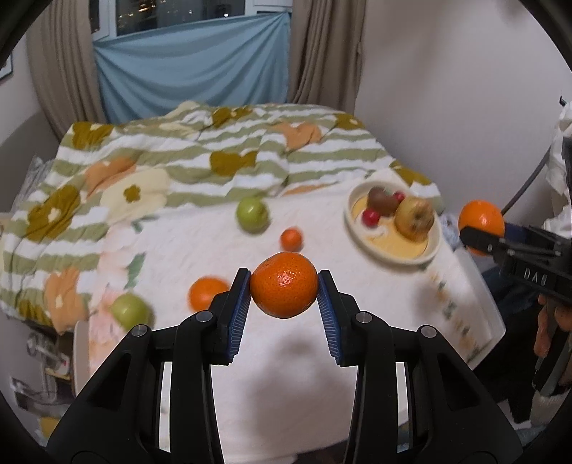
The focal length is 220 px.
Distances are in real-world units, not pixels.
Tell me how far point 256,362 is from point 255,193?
46.1 centimetres

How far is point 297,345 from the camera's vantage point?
10.02 inches

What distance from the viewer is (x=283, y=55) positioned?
3.708 feet

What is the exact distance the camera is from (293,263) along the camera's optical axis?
0.107 metres

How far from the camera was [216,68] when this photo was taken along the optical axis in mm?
1082

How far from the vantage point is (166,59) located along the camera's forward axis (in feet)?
2.981

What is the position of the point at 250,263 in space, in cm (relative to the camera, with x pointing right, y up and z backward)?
(-5.3, -4.7, -32.6)

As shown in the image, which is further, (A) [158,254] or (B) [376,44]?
(B) [376,44]

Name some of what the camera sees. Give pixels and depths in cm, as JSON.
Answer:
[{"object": "small pebbly mandarin", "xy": [284, 284], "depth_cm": 10.1}]

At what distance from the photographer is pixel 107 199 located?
1.895 ft

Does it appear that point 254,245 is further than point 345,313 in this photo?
Yes

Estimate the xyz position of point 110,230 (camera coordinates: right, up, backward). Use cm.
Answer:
(-34.4, -0.3, -33.4)

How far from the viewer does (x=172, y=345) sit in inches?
2.56

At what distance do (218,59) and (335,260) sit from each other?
4.665 feet

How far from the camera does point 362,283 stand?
0.314 meters

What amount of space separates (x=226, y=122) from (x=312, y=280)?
110.1cm

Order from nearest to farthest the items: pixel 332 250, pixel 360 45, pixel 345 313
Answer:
pixel 345 313, pixel 332 250, pixel 360 45

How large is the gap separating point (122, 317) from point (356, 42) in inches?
62.62
